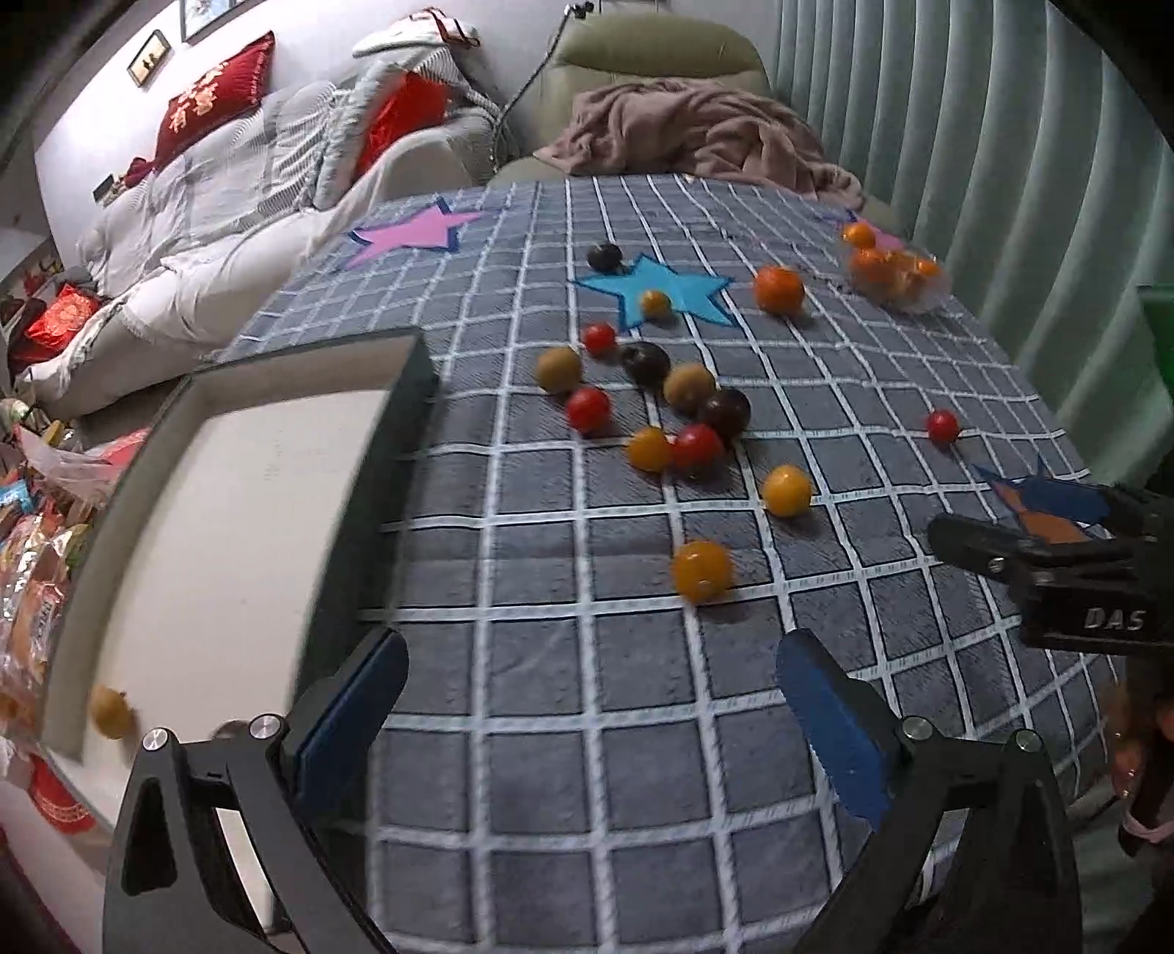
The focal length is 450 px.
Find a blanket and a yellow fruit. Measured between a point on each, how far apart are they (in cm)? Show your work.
Blanket: pixel (690, 131), depth ≈ 73.6 cm
Yellow fruit: pixel (701, 571), depth ≈ 15.8 cm
Gap in the image plane ≈ 86.3 cm
Depth gap = 73.6 − 15.8 = 57.8 cm
Total distance = √(gap in the image plane² + depth gap²) = √(86.3² + 57.8²) = 103.9 cm
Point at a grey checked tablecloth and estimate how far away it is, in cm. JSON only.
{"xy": [587, 697], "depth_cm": 14.8}
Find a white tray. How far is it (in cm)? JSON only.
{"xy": [221, 529], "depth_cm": 18.5}
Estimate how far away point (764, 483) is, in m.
0.190
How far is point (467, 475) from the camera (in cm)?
20.8
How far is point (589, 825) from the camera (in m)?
0.120
